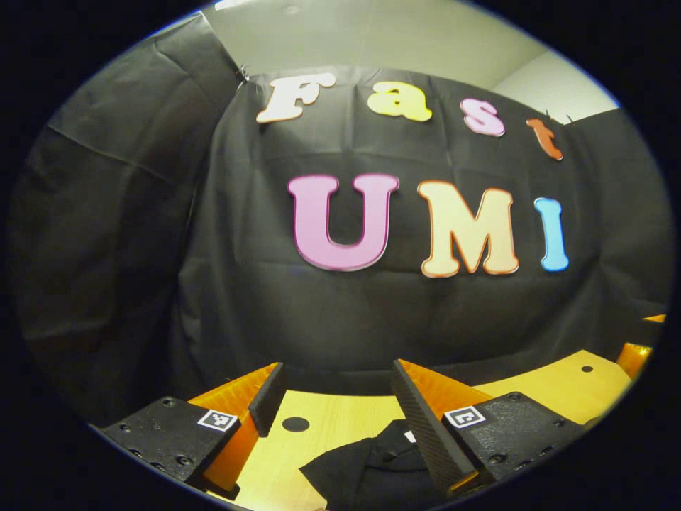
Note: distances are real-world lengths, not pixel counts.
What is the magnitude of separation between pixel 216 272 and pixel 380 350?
0.54 m

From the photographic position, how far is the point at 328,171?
1.942 ft

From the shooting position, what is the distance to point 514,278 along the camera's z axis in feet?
1.71

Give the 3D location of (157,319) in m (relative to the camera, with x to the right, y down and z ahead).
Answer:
(-0.491, 0.192, 0.430)

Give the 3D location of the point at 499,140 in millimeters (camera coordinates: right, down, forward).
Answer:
(580, -476, 561)

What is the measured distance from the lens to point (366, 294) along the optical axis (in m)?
0.56

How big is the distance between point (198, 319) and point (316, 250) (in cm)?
43.8

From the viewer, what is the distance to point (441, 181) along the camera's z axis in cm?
56.2

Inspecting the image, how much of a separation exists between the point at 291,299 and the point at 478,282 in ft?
1.69

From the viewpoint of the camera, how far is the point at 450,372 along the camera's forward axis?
0.55m

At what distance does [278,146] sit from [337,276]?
1.628 ft

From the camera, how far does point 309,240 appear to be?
582 millimetres

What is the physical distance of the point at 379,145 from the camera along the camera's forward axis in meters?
0.59

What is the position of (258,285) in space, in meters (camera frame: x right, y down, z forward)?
(-0.228, 0.095, 0.590)

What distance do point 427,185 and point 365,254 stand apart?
27.9 centimetres

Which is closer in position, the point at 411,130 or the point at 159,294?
the point at 159,294

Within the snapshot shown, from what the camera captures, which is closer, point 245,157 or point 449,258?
point 449,258

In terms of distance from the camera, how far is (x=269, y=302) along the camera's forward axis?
0.58m

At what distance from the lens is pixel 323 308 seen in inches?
22.38

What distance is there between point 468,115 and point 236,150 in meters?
0.86

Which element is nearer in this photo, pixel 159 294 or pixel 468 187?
pixel 159 294
